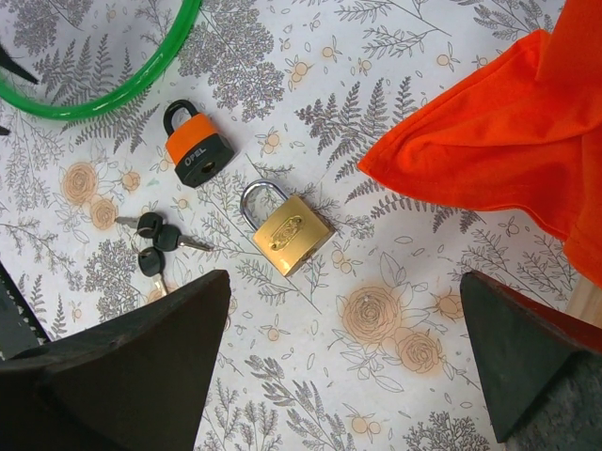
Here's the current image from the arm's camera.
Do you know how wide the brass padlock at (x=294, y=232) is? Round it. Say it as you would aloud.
Five centimetres
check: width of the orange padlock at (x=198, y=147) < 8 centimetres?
Yes
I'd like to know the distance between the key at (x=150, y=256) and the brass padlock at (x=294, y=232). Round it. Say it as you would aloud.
Thirteen centimetres
